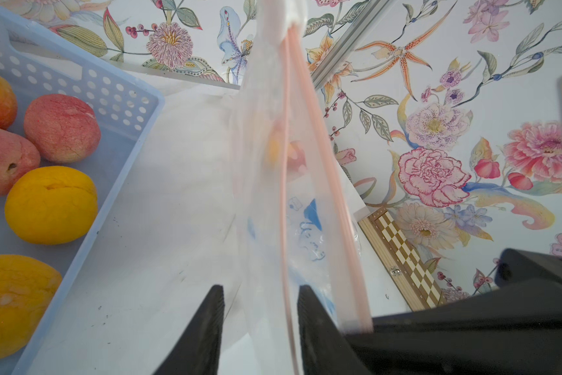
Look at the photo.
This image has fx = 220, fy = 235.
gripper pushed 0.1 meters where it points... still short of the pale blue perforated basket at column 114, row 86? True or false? true
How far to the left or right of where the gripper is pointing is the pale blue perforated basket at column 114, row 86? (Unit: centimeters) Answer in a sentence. For the fingers to line up with the pale blue perforated basket at column 114, row 86, the hand should shift 17.8 centimeters left.
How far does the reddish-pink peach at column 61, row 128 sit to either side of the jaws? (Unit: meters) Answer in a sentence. The lateral offset of the reddish-pink peach at column 61, row 128 from the gripper fingertips is 0.200 meters left.
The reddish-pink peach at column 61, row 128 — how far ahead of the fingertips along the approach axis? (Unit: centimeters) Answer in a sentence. The fingertips would come level with the reddish-pink peach at column 61, row 128 after a forward move of 15.3 centimeters.
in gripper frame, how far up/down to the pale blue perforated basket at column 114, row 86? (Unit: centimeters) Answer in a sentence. The TCP, moving up or down in the gripper's frame to center on the pale blue perforated basket at column 114, row 86, needs to go 5.8 centimeters up.
